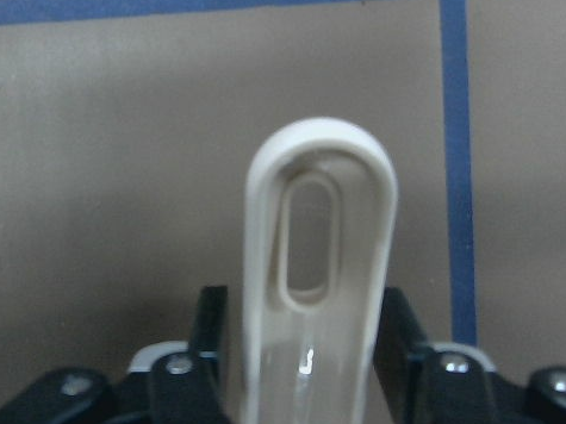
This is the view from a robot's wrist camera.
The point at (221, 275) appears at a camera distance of 20.6 cm.
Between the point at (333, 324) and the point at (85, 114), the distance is 11.6 cm.
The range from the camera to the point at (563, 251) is 21.5 cm.
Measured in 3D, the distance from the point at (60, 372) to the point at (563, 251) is 18.7 cm.
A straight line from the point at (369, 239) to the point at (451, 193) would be 8.0 cm long.
